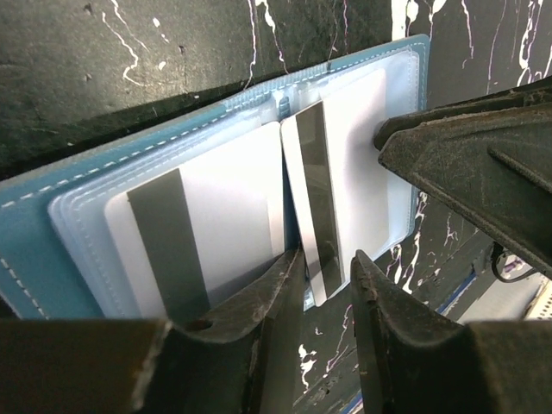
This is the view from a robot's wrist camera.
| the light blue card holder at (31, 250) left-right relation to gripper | left |
